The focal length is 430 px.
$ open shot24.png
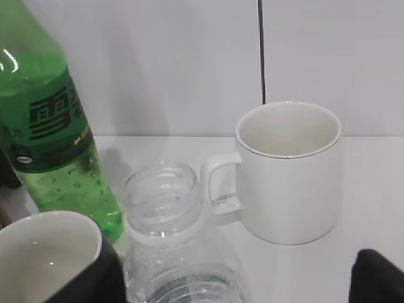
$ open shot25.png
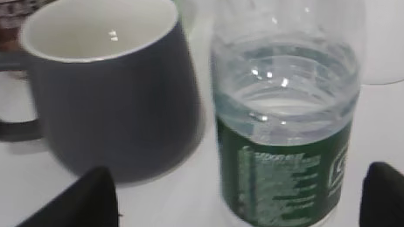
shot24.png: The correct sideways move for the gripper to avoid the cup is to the left.
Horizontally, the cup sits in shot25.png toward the left.
